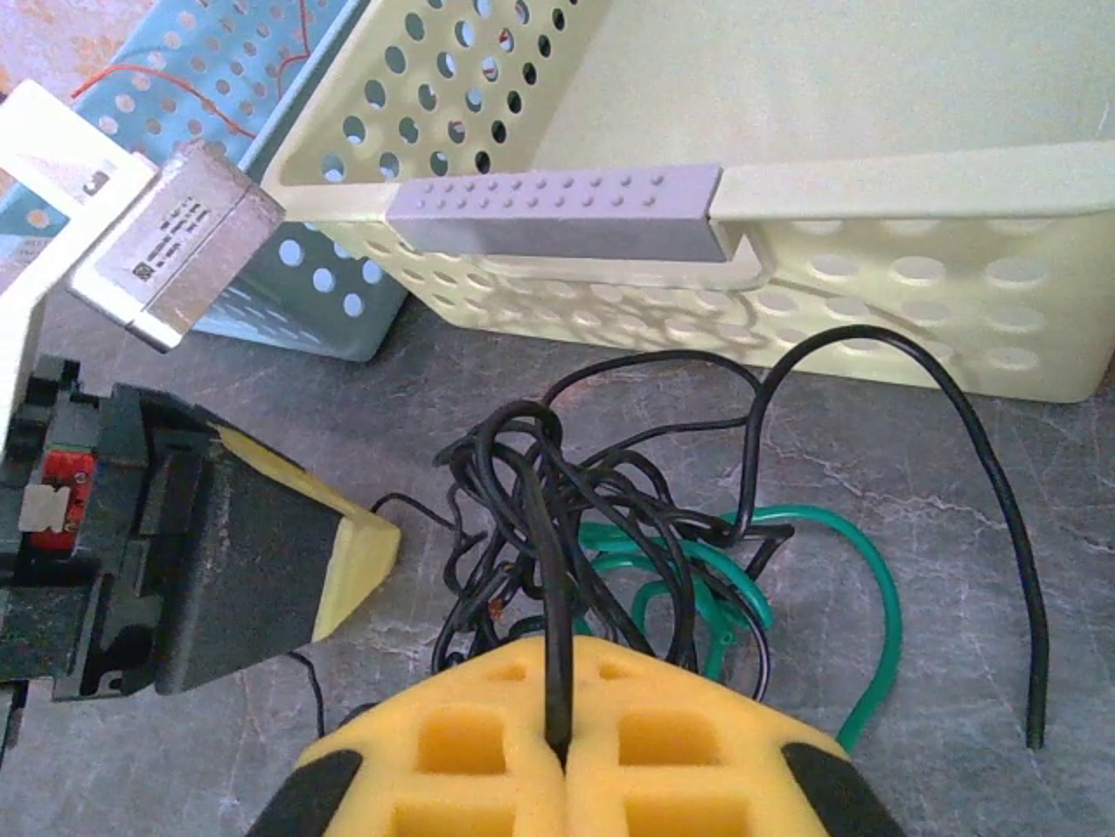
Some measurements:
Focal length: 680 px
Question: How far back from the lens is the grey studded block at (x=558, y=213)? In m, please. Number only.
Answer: 0.123

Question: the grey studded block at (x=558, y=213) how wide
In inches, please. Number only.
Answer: 0.6

